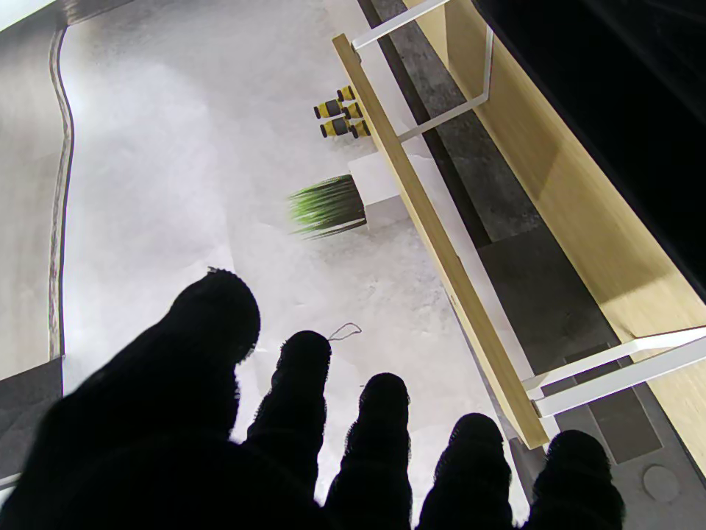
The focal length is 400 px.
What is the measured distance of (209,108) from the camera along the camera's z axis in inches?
27.79

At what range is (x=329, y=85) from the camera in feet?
2.282

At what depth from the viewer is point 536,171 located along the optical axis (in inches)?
16.42

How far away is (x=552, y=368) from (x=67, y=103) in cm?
94.5

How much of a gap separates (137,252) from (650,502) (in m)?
0.720

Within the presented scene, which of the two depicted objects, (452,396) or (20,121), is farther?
(20,121)

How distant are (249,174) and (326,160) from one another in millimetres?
128

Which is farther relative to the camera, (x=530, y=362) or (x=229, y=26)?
(x=229, y=26)

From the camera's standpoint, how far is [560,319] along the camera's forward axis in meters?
0.510

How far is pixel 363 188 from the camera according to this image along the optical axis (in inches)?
24.03

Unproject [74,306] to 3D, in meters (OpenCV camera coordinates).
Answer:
(-0.428, 0.064, 0.585)

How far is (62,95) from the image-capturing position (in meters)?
0.758

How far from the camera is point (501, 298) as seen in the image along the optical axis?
1.753 ft

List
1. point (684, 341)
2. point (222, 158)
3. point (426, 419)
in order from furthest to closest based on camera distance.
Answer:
point (222, 158) > point (426, 419) > point (684, 341)

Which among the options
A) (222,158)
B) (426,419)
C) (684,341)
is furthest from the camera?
(222,158)

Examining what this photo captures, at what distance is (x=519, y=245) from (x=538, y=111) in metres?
0.226

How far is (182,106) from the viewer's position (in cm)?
71.4

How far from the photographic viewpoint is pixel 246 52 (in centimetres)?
74.6

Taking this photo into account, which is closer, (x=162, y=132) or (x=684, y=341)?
(x=684, y=341)

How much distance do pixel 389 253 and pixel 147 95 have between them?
55.9 centimetres

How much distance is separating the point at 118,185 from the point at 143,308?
0.238 m

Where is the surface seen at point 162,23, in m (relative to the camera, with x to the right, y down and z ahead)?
(-0.395, -0.499, 0.803)

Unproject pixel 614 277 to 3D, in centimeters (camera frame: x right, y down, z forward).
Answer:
(22.9, 1.1, 37.0)
